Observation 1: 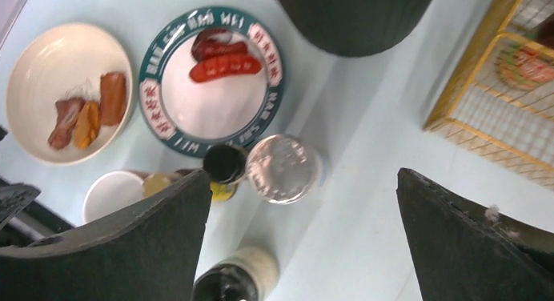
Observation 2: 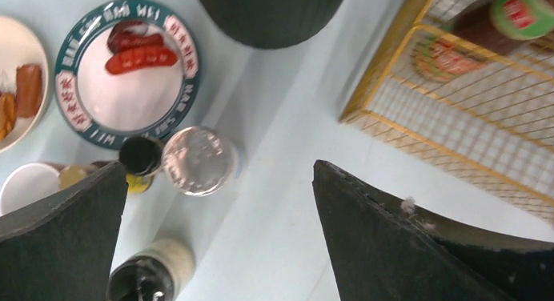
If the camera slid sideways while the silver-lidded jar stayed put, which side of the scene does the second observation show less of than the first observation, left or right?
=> left
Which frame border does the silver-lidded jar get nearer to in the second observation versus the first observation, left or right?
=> left
